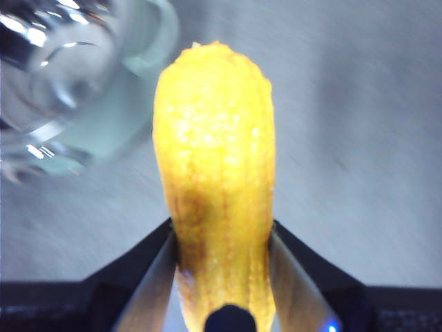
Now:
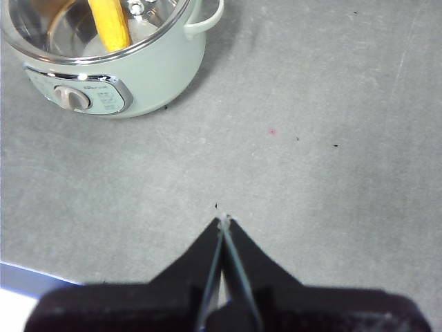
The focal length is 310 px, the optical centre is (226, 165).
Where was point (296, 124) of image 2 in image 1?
[297, 144]
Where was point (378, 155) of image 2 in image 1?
[398, 175]
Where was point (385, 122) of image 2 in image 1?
[406, 130]
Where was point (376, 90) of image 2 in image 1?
[396, 87]
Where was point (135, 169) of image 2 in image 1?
[118, 219]
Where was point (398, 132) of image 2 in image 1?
[424, 142]
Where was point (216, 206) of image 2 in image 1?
hidden
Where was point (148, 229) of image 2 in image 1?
hidden
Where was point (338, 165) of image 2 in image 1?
[349, 193]
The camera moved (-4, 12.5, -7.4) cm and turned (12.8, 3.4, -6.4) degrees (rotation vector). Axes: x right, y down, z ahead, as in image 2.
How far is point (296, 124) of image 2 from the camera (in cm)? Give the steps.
Same point in image 1: (297, 144)
Lens distortion: small
With the camera's turn undone = (297, 144) rotated by (-12.8, -3.4, 6.4) degrees = (277, 220)
Parallax in y = 220 - 124 = 96 px
Pixels from centre = 220 - 165 = 55 px
Depth = (focal length * move down - pixels from centre * move ahead) / parallax = (310 * 12.5 - 55 * (-7.4)) / 96 = (3875 - (-407)) / 96 = 4282 / 96 = 44.6 cm
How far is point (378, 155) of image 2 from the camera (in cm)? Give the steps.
Same point in image 1: (398, 175)
Lens distortion: small
With the camera's turn undone = (398, 175) rotated by (-12.8, -3.4, 6.4) degrees = (375, 263)
Parallax in y = 263 - 155 = 108 px
Pixels from centre = 263 - 165 = 98 px
Depth = (focal length * move down - pixels from centre * move ahead) / parallax = (310 * 12.5 - 98 * (-7.4)) / 108 = (3875 - (-725.2)) / 108 = 4600.2 / 108 = 42.6 cm
